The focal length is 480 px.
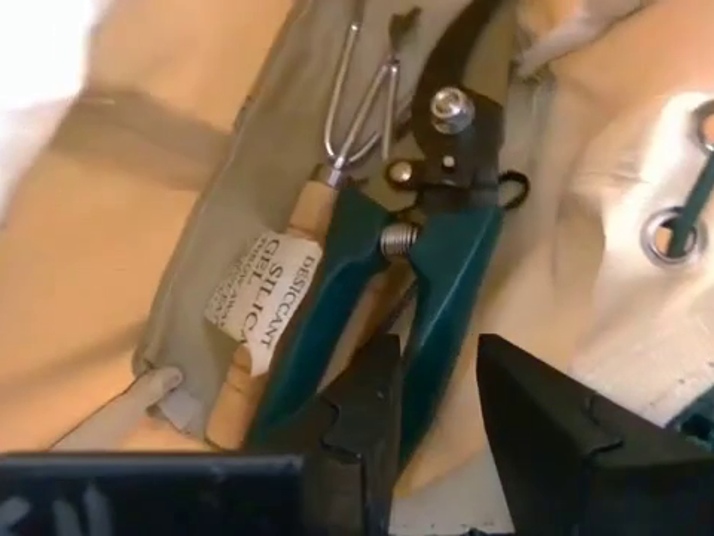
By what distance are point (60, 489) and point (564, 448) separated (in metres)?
0.056

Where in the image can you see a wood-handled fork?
(302,224)

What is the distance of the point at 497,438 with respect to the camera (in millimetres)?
89

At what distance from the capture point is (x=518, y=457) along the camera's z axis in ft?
0.259

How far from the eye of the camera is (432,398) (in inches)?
4.04

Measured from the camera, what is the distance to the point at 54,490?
0.037 m

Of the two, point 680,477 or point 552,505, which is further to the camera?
point 552,505

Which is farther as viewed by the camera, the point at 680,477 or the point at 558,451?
the point at 558,451

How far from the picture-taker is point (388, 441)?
0.076 m

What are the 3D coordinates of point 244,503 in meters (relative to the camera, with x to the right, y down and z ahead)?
(-0.008, 0.018, 0.036)

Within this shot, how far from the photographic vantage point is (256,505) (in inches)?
1.43

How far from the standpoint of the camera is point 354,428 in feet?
0.211

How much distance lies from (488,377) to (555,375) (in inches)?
0.68

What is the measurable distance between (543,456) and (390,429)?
24 mm

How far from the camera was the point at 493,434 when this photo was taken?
3.62 inches

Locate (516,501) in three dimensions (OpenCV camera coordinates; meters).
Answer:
(0.028, 0.040, 0.081)
